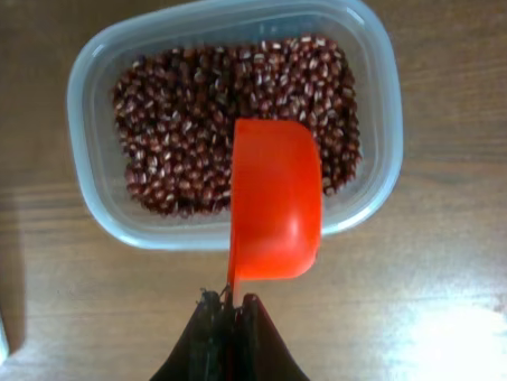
narrower than 0.04 meters, the scoop? (yes/no) Answer: yes
Determine the length of the scoop. Roughly is fine. Answer: ~0.05 meters
Find the distance between the scoop and the camera. Roughly is fine. Answer: ~0.11 meters
